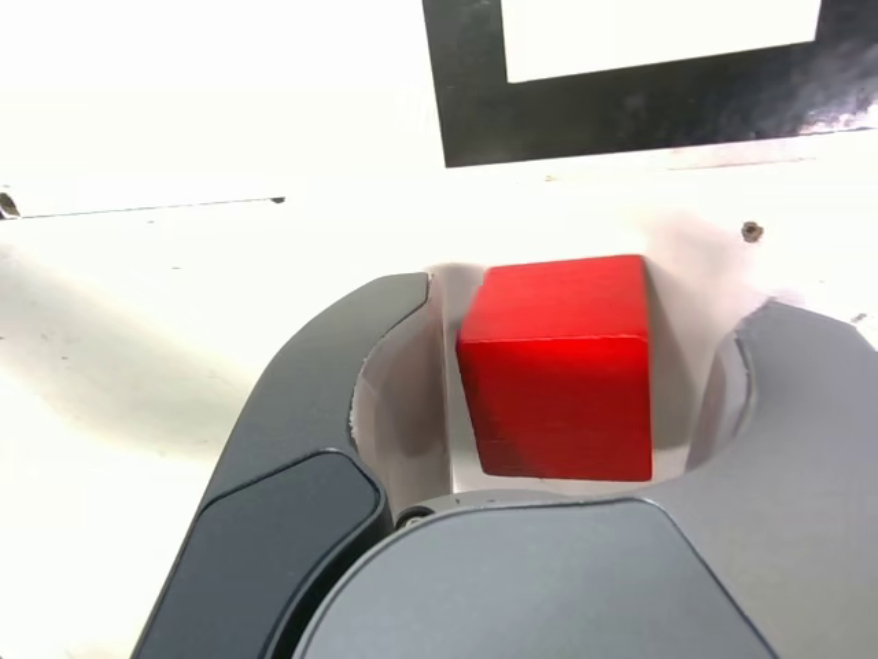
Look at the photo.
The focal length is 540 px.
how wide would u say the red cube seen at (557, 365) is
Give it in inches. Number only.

1.5

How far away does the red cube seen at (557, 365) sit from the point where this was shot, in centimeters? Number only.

11.1

